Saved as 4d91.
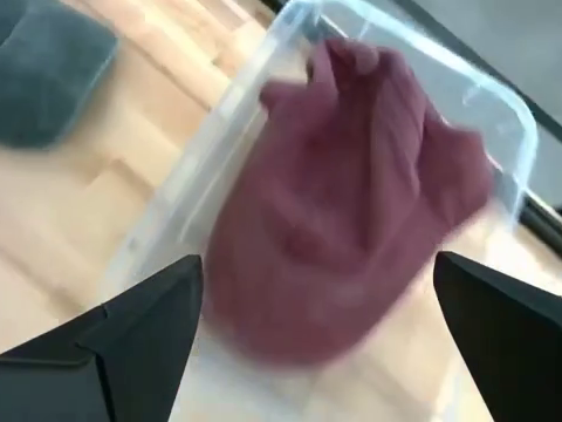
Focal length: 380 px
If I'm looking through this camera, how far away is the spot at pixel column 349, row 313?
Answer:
~9.6 inches.
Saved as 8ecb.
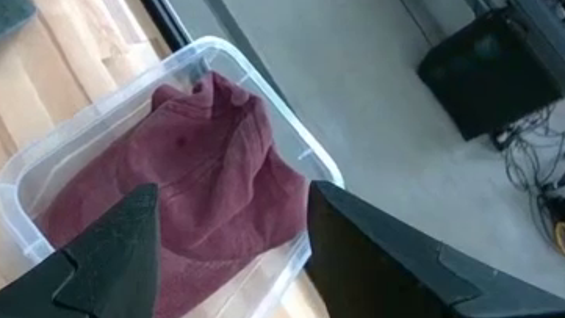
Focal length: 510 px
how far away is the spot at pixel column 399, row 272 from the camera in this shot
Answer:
~3.0 inches.
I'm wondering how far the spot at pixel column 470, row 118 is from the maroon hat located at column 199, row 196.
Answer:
~101.8 inches.
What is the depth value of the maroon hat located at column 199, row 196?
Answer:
~15.1 inches.
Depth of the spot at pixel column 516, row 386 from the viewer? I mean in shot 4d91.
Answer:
~2.9 inches.
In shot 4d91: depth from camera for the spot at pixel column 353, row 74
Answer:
~9.6 inches.
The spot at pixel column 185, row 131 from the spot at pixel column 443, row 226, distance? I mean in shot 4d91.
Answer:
~9.6 inches.
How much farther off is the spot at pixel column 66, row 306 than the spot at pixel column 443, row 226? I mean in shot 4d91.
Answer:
~2.0 inches.
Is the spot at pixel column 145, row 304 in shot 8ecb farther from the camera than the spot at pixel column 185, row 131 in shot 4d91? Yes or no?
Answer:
No.
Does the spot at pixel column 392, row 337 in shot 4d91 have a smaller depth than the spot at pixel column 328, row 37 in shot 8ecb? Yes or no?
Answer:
Yes.
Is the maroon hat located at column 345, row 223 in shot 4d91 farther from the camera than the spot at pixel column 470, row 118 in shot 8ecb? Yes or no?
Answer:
No.
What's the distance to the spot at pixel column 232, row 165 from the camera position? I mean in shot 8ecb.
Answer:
~15.4 inches.
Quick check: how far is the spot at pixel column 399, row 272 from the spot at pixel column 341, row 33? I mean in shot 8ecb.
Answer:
~101.0 inches.
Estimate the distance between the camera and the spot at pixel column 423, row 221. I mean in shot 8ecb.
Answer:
~91.4 inches.
